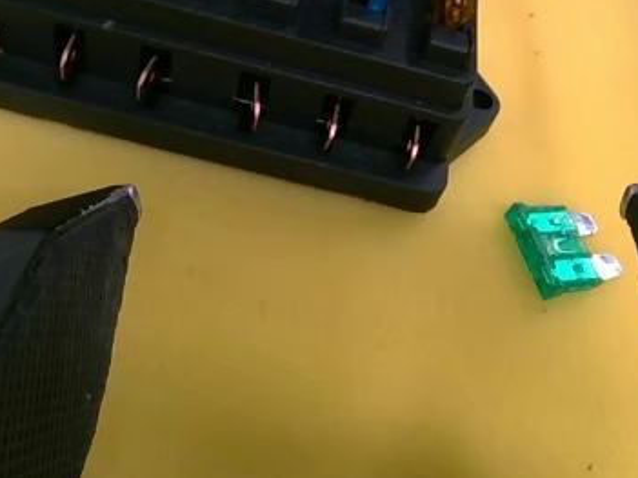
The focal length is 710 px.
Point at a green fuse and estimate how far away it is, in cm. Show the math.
Pixel: (546, 231)
Opposite edges: (545, 206), (585, 290)
Size in the image = sqrt((585 - 545)^2 + (290 - 206)^2) = 93 px
Physical size: about 1.7 cm
Depth = focal length * physical size / size in the image = 710 * 1.7 / 93 = 13.0 cm
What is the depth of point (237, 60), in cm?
12.0
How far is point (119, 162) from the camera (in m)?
0.126
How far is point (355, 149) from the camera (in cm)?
13.0
